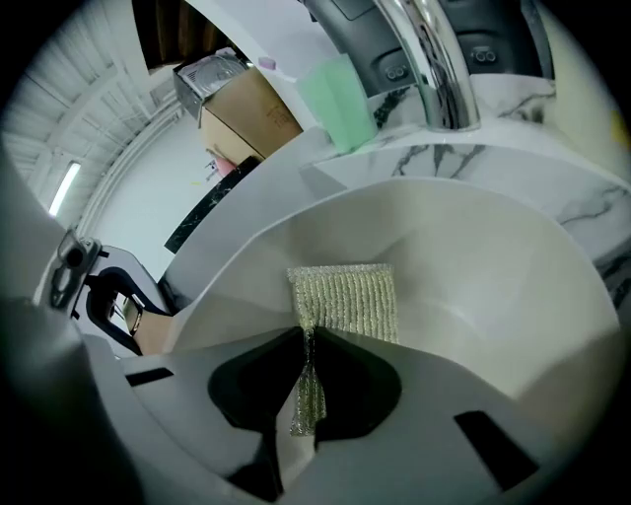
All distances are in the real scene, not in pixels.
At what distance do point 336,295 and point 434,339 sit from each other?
10.0 cm

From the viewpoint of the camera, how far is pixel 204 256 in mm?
172

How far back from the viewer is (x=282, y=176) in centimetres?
20.7

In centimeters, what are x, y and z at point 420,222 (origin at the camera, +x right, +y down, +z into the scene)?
(8.8, -2.5, 10.6)

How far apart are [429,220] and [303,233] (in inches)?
4.11

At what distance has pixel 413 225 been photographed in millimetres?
111

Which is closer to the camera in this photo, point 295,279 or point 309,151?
point 295,279

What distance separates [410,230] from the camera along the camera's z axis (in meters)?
0.114

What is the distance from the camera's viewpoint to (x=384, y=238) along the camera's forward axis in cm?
12.5

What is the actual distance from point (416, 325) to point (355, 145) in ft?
0.653

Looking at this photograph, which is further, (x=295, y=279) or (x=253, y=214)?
(x=253, y=214)

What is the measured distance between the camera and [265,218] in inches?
8.35

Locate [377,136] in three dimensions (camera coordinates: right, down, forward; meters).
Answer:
(0.072, -0.132, 0.137)

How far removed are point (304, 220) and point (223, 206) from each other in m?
0.126

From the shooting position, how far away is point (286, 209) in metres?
0.228

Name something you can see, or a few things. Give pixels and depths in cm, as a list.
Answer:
- scrubber [348, 300]: 11.3 cm

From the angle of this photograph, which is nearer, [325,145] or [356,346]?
[356,346]

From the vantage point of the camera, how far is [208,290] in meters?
0.100
